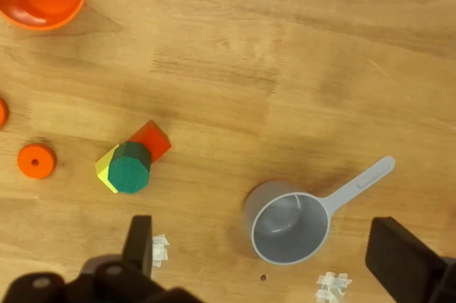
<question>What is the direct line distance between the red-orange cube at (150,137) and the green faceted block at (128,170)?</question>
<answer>48 millimetres</answer>
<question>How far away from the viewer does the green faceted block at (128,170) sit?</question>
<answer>369 millimetres</answer>
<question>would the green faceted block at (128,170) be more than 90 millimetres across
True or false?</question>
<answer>false</answer>
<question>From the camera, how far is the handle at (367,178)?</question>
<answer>426 millimetres</answer>
